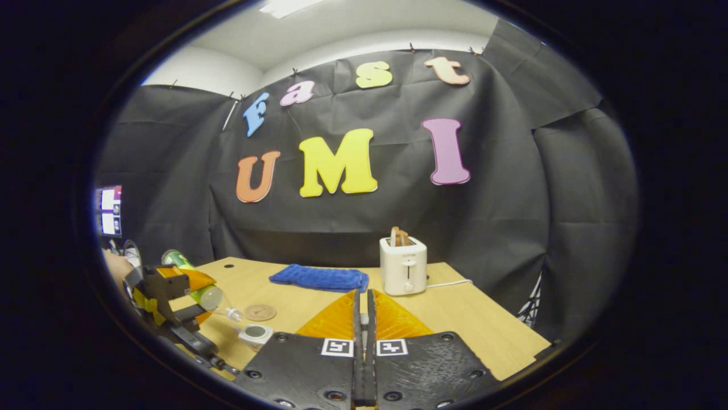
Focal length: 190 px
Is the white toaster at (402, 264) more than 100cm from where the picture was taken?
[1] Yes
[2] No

2

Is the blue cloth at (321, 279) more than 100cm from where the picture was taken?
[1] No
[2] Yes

1

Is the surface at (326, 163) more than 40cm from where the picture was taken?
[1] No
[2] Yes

2

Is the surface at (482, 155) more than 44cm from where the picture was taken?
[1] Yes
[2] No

1

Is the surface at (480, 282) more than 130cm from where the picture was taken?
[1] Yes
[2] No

2

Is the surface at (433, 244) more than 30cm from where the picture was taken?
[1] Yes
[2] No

1

